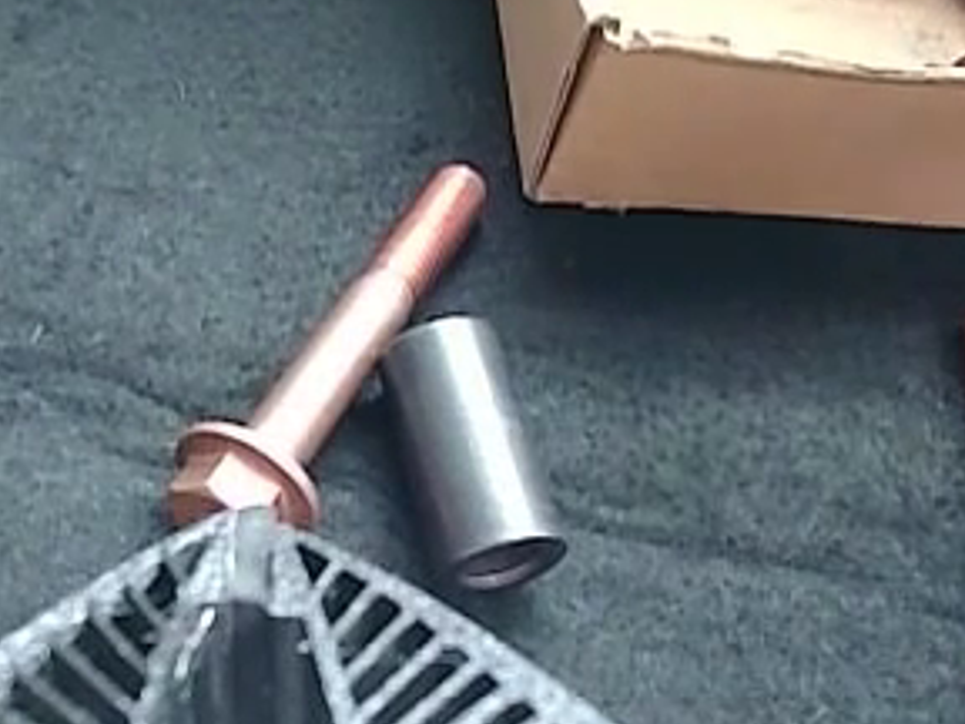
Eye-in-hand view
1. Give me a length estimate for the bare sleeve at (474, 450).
1.7 inches.
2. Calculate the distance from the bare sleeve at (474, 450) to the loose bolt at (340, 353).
1.1 inches.
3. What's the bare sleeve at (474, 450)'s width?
0.7 inches.
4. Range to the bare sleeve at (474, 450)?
8.5 inches.
